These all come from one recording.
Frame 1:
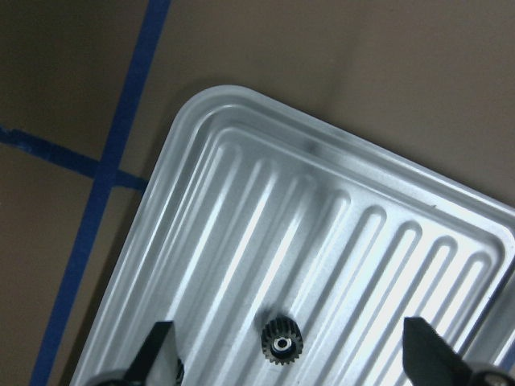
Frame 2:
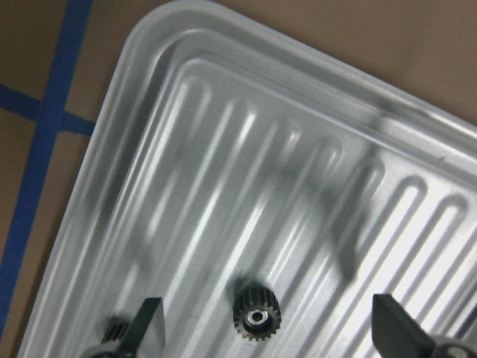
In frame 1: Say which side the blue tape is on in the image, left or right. left
